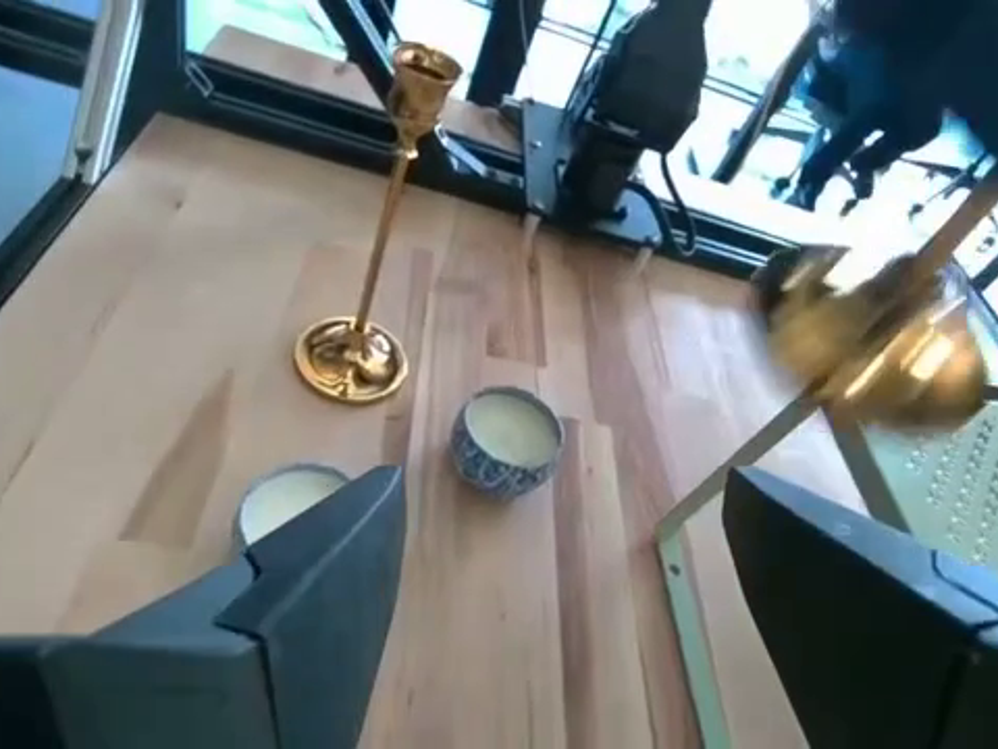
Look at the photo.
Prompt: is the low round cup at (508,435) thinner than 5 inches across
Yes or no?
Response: yes

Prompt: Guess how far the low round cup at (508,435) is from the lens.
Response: 14.7 inches

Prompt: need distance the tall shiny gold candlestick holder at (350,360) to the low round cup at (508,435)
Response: 4.1 inches

